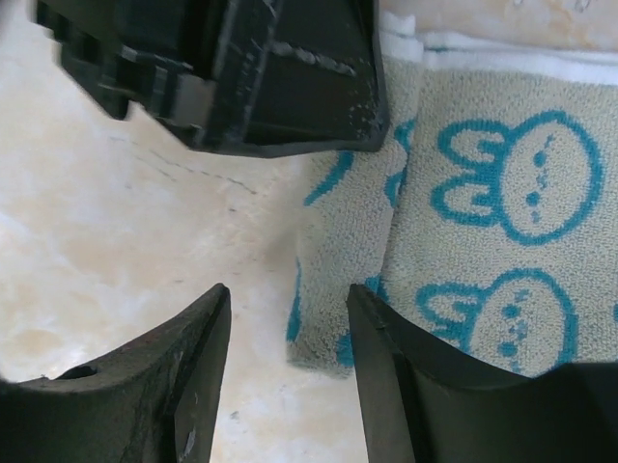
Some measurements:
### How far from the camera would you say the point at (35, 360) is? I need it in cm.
20.3 cm

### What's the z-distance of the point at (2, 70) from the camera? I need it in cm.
18.1 cm

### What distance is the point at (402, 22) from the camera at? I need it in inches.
6.3 in

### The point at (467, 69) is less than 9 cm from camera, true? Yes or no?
no

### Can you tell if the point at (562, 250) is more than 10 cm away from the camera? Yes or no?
yes

